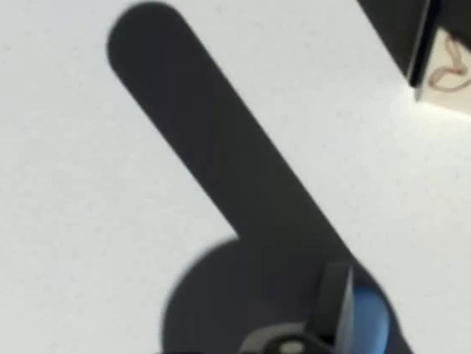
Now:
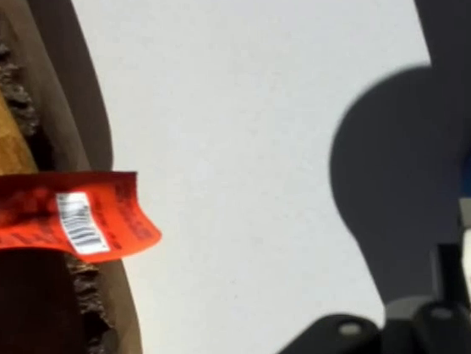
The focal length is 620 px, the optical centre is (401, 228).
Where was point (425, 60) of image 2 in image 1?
[231, 234]
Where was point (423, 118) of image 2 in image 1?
[246, 292]
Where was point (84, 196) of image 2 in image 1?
out of view
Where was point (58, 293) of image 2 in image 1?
out of view
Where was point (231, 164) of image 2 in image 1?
out of view
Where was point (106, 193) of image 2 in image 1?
out of view
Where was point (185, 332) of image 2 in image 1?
out of view
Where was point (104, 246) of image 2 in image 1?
out of view
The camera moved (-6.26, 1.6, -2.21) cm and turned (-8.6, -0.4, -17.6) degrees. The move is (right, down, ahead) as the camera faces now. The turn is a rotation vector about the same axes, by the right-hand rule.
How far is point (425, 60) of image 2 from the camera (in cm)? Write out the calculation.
Same point in image 1: (231, 234)
Lens distortion: small
With the camera's turn undone = (231, 234) rotated by (8.6, 0.4, 17.6) degrees = (253, 90)
Disparity in x = 253 - 425 = -172 px
Pixels from centre = 253 - 401 = -148 px
Depth = (focal length * move right - pixels from centre * move ahead) / disparity = (620 * (-6.26) - (-148) * (-2.21)) / (-172) = (-3881.2 - 327.08) / (-172) = -4208.28 / (-172) = 24.5 cm
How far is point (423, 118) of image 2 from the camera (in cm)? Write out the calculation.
Same point in image 1: (246, 292)
Lens distortion: small
With the camera's turn undone = (246, 292) rotated by (8.6, 0.4, 17.6) degrees = (252, 151)
Disparity in x = 252 - 423 = -171 px
Pixels from centre = 252 - 401 = -149 px
Depth = (focal length * move right - pixels from centre * move ahead) / disparity = (620 * (-6.26) - (-149) * (-2.21)) / (-171) = (-3881.2 - 329.29) / (-171) = -4210.49 / (-171) = 24.6 cm
